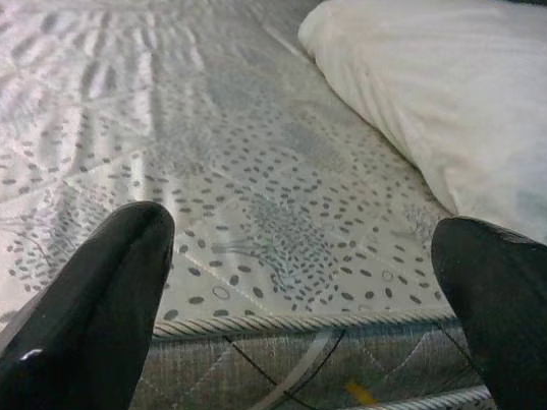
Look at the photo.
whether the surface at column 338, row 21 is farther from the viewer than the surface at column 175, row 356
True or false?

True

Give the 3D distance separating the surface at column 31, row 183 and the surface at column 365, row 91.

39.4 cm

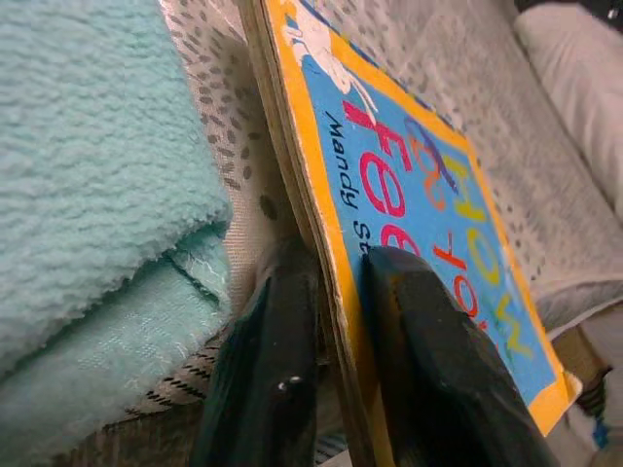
whether the surface at column 408, row 117 is farther from the viewer than the surface at column 450, row 103
True or false?

False

Give the 3D distance separating the surface at column 450, row 103 and the surface at column 563, row 140.

46.6 cm

